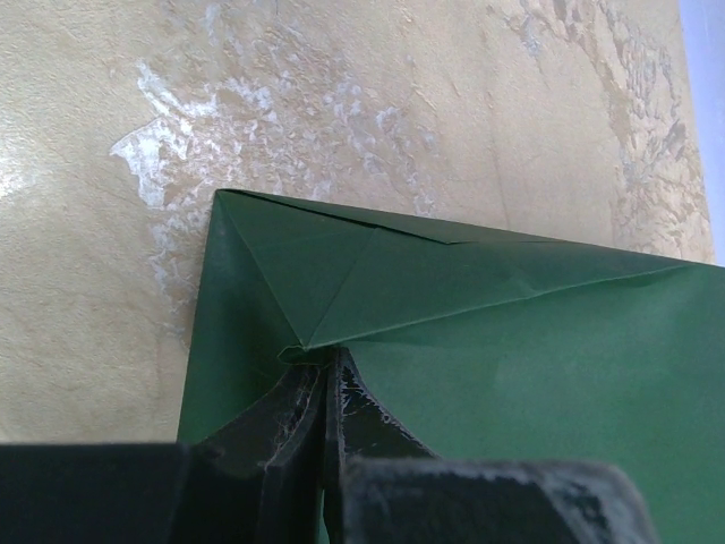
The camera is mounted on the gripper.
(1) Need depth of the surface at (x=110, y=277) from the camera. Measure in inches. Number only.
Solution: 5.8
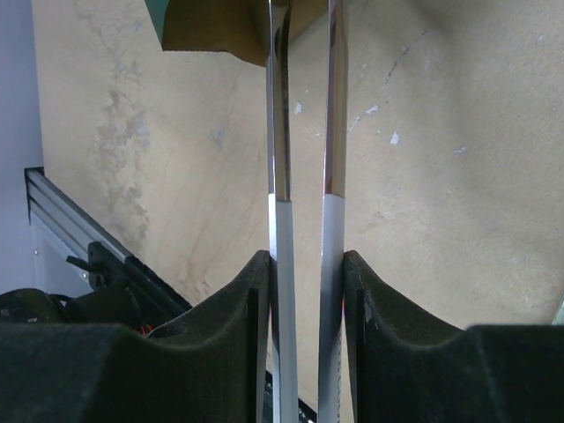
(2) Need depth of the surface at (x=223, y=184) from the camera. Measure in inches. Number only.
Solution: 12.5
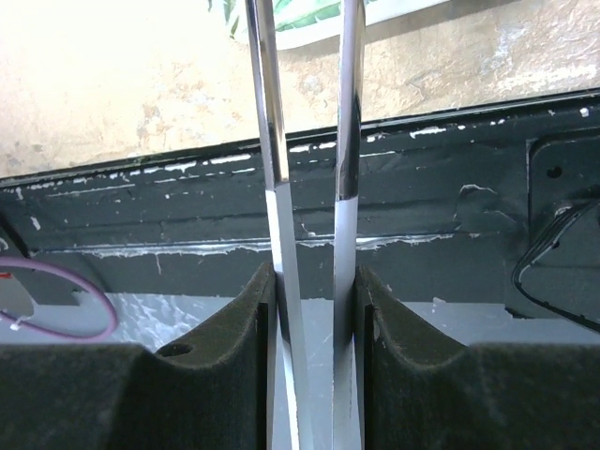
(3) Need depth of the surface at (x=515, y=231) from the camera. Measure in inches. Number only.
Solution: 8.1
